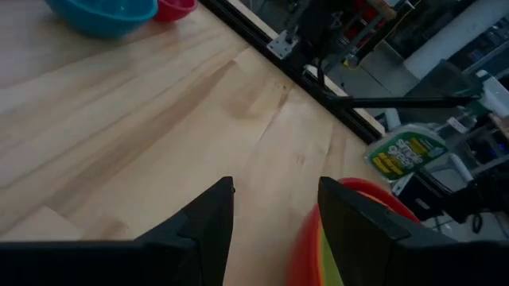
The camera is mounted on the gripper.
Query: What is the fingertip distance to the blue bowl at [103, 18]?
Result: 0.336 meters
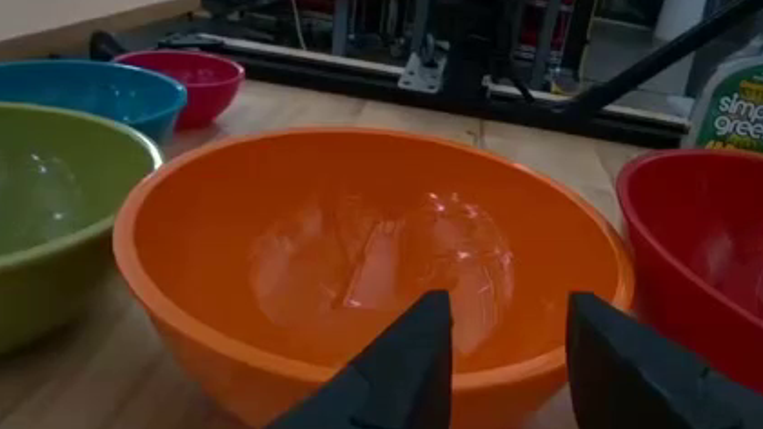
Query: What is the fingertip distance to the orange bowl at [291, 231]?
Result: 0.250 meters
